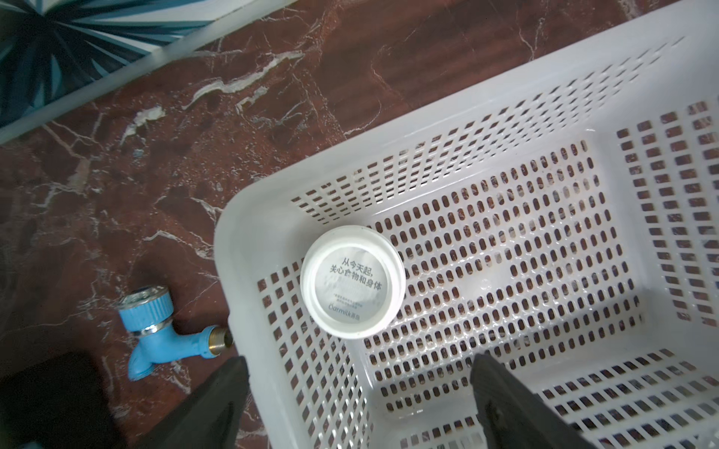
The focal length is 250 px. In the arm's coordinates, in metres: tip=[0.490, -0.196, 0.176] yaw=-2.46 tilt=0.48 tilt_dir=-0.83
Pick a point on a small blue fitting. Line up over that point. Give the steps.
Small blue fitting: at (155, 334)
Going straight down, the gripper lands at: (362, 304)
Offset right in the image ≈ -0.194 m
Offset up in the image ≈ -0.044 m
Image right, in the arm's axes = (cos(yaw), sin(yaw)) = (cos(-2.46), sin(-2.46)) = (-0.777, -0.630)
Image up, in the arm's axes = (-sin(yaw), cos(yaw)) = (0.630, -0.777)
Move = offset right × image right + offset up × image up = -0.194 × (-0.777, -0.630) + (-0.044) × (0.630, -0.777) = (0.123, 0.156) m
Target = tip + move = (0.490, -0.196) + (0.123, 0.156) = (0.613, -0.040) m
Distance to move = √(0.123² + 0.156²) = 0.199 m
Already lined up (within 0.02 m)? 0.199 ≥ 0.02, so no
